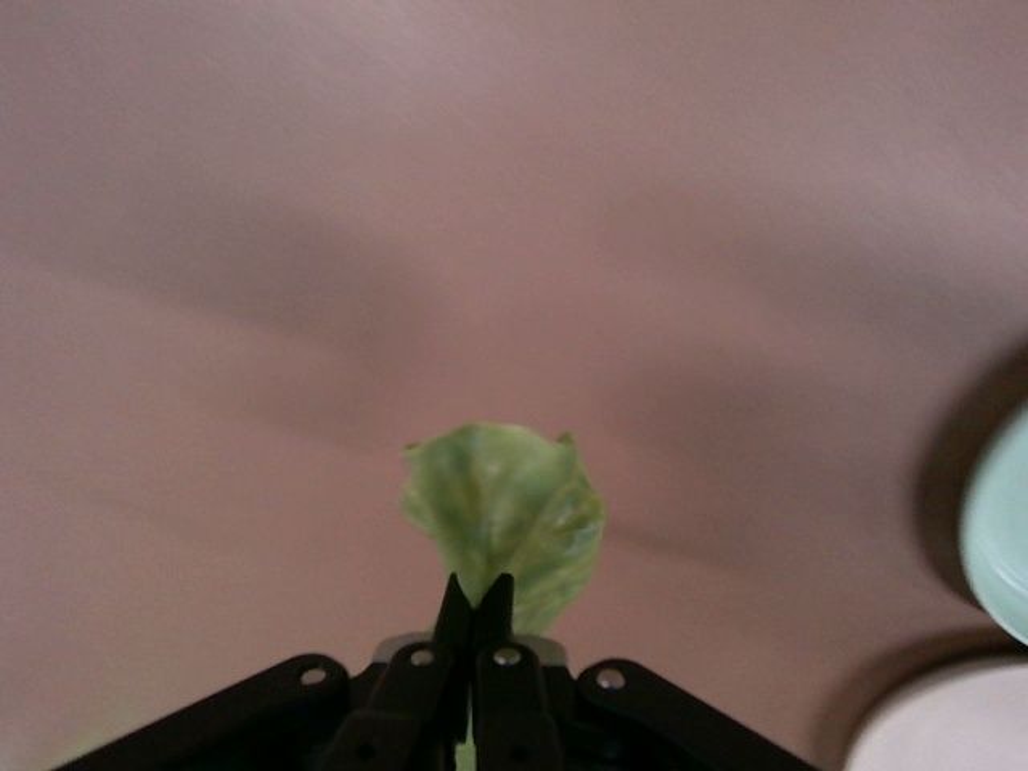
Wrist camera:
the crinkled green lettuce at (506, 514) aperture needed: 1.7 in.
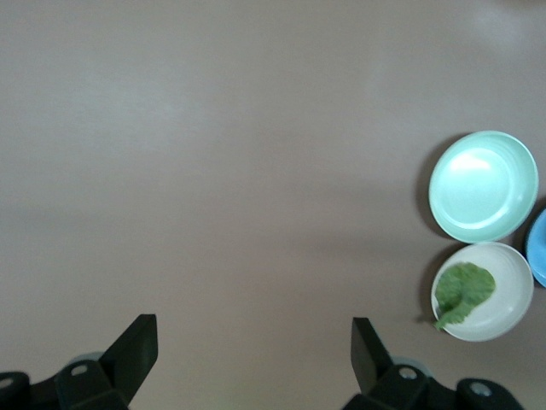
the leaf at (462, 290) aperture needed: 4.5 in.
